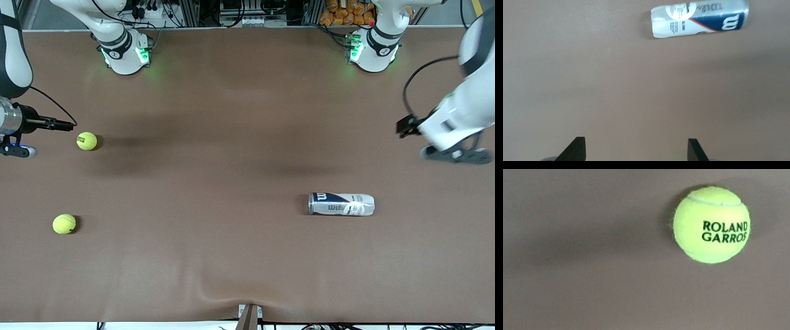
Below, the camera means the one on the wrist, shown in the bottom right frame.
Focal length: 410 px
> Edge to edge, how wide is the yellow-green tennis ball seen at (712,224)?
about 2.6 in
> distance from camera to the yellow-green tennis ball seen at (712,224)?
about 13.1 in
